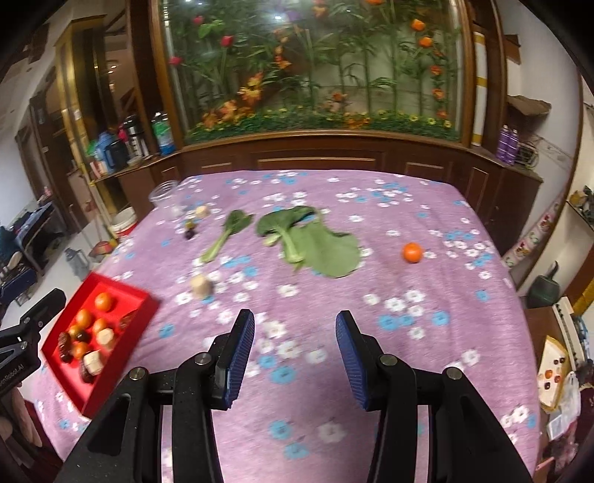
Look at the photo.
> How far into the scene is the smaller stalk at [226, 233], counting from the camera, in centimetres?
42.9 cm.
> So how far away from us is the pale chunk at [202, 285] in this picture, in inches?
12.2 in.
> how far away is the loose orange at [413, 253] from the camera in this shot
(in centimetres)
32.4 cm.
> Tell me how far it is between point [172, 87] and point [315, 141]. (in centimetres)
101.8 cm.
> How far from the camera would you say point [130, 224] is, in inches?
62.8 in.
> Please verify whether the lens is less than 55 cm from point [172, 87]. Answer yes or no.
No.
